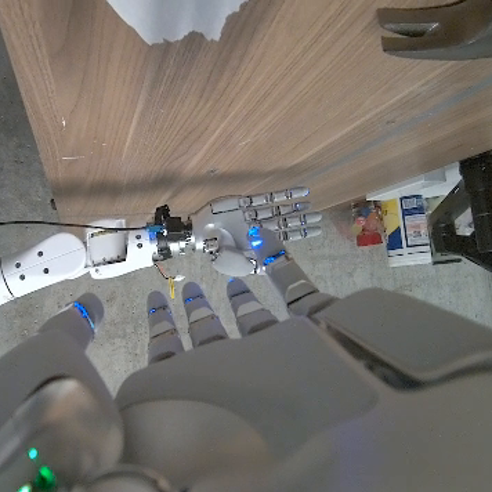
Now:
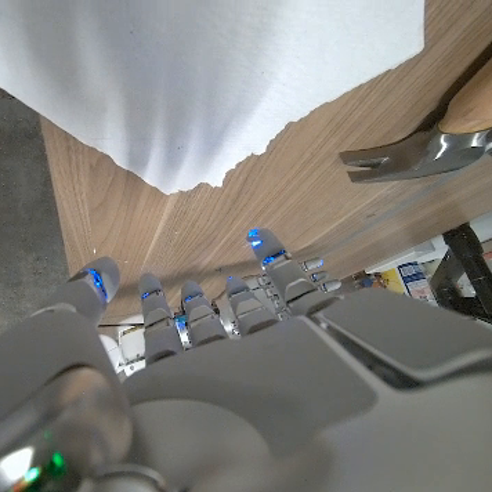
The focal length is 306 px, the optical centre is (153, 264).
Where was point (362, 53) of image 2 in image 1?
out of view
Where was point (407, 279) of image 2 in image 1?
[406, 212]
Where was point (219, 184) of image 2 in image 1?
[216, 37]
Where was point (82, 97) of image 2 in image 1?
out of view
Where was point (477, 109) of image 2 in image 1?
out of view
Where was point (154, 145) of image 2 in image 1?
out of view
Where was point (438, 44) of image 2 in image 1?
out of view
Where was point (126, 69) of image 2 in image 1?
out of view
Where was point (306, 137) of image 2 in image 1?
out of view
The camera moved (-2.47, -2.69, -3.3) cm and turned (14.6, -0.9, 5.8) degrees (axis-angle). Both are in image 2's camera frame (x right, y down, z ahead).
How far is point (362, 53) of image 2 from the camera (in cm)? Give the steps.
Same point in image 1: out of view, so can't triangulate
Depth ≈ 19.0 cm
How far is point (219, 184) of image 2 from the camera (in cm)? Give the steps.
Same point in image 1: (216, 37)
Lens distortion: small, but non-square pixels can throw off triangulation
Depth ≈ 29.1 cm
